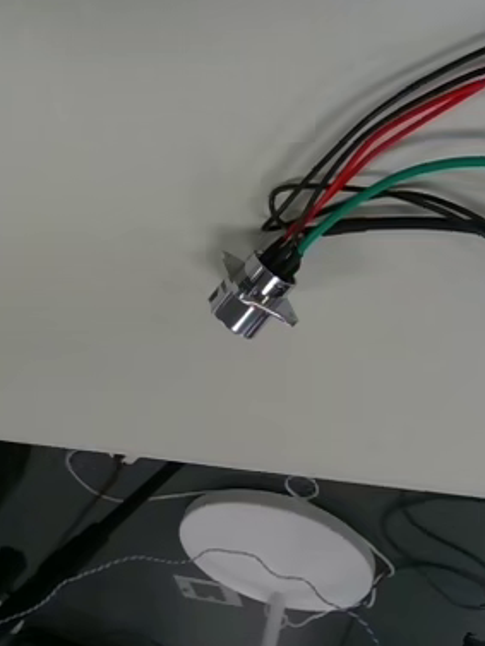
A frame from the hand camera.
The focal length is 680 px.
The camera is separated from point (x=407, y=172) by 22.8 centimeters.
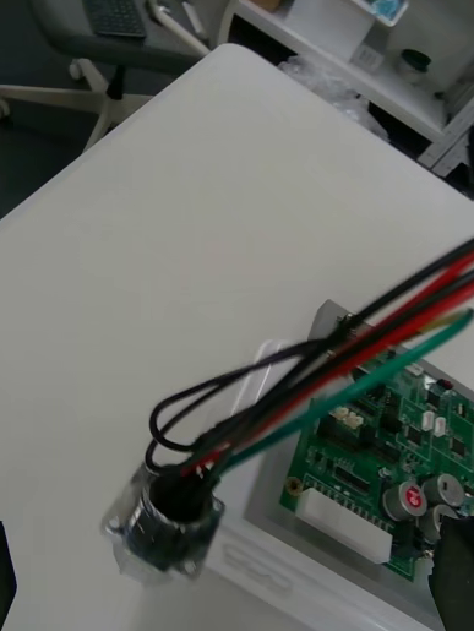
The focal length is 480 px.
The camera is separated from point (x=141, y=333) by 42.3 centimeters.
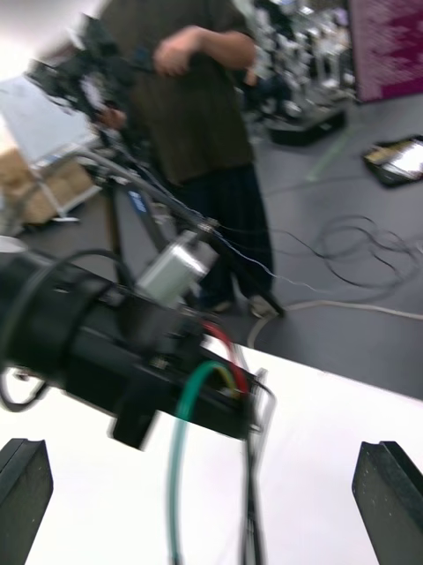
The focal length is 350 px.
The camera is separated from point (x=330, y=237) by 226.0 centimeters.
